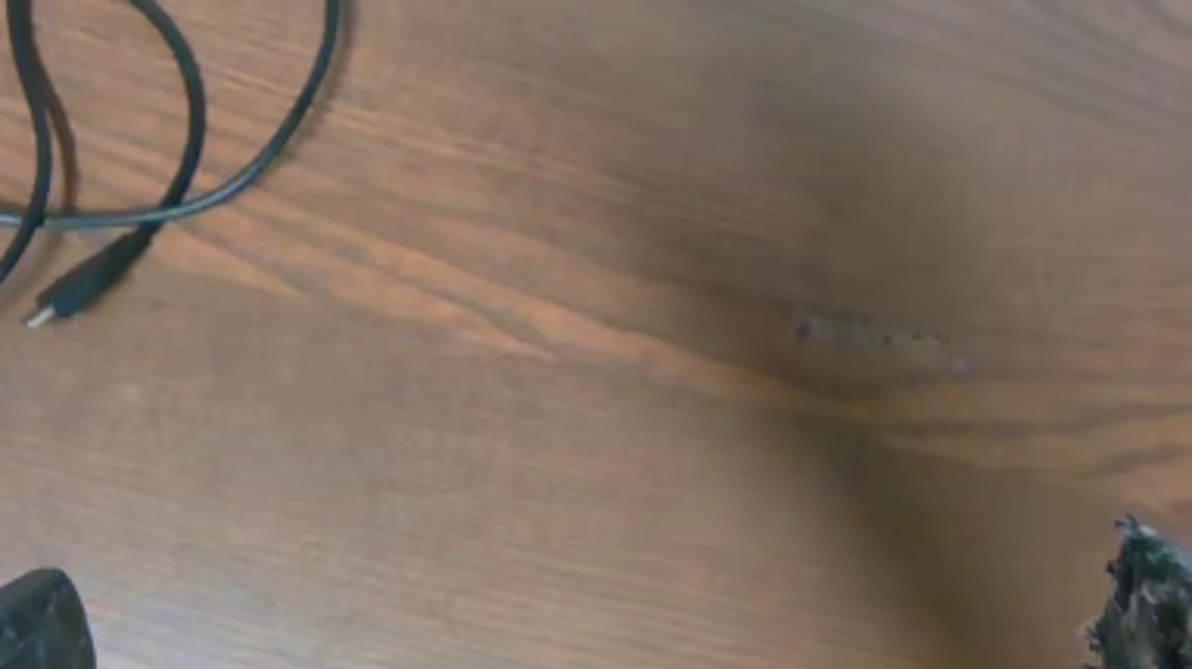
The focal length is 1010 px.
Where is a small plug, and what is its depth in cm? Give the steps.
Pixel: (94, 275)
Edge pixels: (33, 325), (152, 230)
Span in pixels = sqrt((152 - 33)^2 + (325 - 230)^2) = 152 px
Actual span: about 5.8 cm
Distance from the camera = focal length * actual span / span in pixels = 1010 * 5.8 / 152 = 38.5 cm
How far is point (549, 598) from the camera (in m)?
0.399
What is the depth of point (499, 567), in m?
0.399
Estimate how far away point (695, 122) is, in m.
0.472
